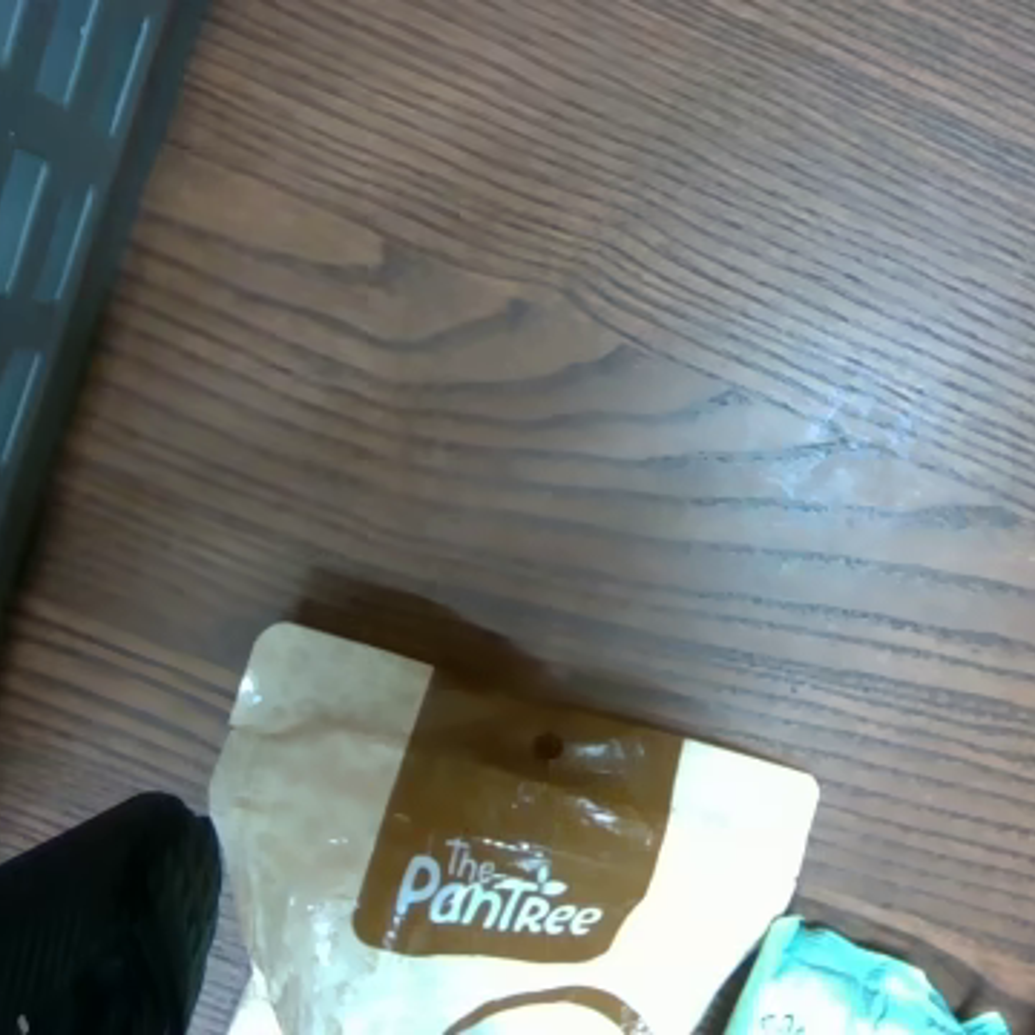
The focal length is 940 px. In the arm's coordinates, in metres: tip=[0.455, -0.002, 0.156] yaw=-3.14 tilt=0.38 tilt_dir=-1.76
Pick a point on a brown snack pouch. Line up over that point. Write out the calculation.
Brown snack pouch: pixel (513, 861)
Where the gripper would land: (597, 596)
Offset right in the picture: about -0.020 m
Offset up in the picture: about -0.060 m
Picture right, in the arm's axes = (cos(yaw), sin(yaw)) = (cos(-3.14), sin(-3.14)) = (-1.000, -0.002)
Picture up, in the arm's axes = (-sin(yaw), cos(yaw)) = (0.002, -1.000)
Move = offset right * picture right + offset up * picture up = -0.020 * (-1.000, -0.002) + (-0.060) * (0.002, -1.000) = (0.020, 0.060) m
New position = tip + move = (0.455, -0.002) + (0.020, 0.060) = (0.475, 0.058) m
Length of the move = sqrt(0.020^2 + 0.060^2) = 0.063 m
Lined up before moving (within 0.02 m)? 0.063 >= 0.02, so no
